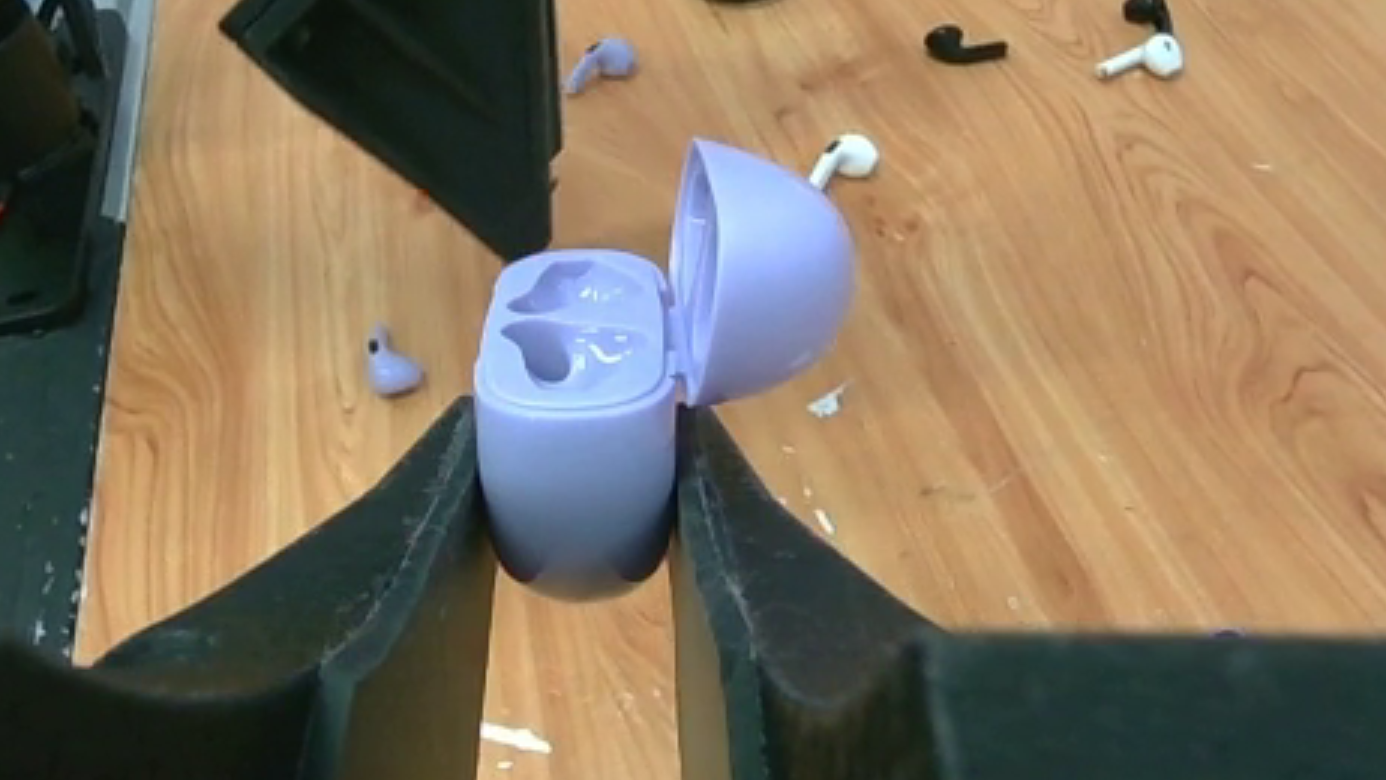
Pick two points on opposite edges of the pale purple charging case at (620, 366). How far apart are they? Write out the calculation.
Real span ≈ 4.6 cm
Endpoints: (492, 528), (778, 168)
Span in pixels = √((778 - 492)² + (528 - 168)²) = 460 px
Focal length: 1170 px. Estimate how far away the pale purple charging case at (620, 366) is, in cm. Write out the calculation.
Depth = focal length × real span / span in pixels = 1170 × 4.6 / 460 = 11.7 cm
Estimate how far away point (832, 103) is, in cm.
46.0
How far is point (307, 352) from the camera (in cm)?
39.1
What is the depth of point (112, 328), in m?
0.410
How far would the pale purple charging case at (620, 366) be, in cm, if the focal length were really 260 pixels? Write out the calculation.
Depth = focal length × real span / span in pixels = 260 × 4.6 / 460 = 2.6 cm
